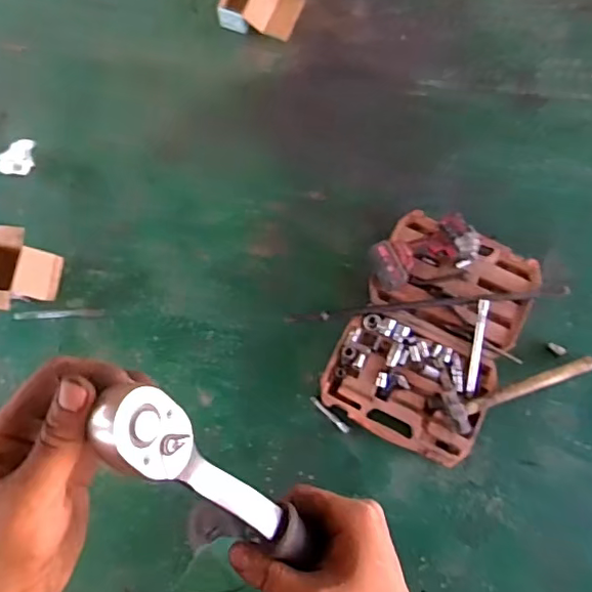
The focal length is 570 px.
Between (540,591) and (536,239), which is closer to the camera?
(540,591)

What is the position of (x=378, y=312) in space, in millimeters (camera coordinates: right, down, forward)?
(212, 43, 1459)

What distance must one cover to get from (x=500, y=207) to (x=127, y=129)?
1099mm

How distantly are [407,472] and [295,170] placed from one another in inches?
33.12

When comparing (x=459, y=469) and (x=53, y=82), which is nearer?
(x=459, y=469)

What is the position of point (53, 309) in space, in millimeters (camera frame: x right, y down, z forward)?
(-651, 37, 1529)

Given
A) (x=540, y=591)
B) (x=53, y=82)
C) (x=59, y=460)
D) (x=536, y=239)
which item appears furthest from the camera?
(x=53, y=82)

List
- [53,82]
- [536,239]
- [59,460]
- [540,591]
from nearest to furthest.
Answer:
[59,460] < [540,591] < [536,239] < [53,82]

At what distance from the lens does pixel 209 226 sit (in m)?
1.585

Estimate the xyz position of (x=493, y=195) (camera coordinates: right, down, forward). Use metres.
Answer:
(0.559, -0.286, 1.614)

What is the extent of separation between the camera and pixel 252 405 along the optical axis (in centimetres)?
147.7

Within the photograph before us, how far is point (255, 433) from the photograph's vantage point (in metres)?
1.464

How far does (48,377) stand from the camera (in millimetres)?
297

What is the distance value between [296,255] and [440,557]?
2.714 feet

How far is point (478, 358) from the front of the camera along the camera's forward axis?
140.5 centimetres

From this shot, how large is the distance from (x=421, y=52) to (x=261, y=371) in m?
1.034

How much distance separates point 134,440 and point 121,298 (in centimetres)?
133.3

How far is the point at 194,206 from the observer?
62.81 inches

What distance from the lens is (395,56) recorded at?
1.696m

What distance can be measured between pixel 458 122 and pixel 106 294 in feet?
3.594

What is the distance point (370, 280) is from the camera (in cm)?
147.7

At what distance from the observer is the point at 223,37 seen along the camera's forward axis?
1.740m
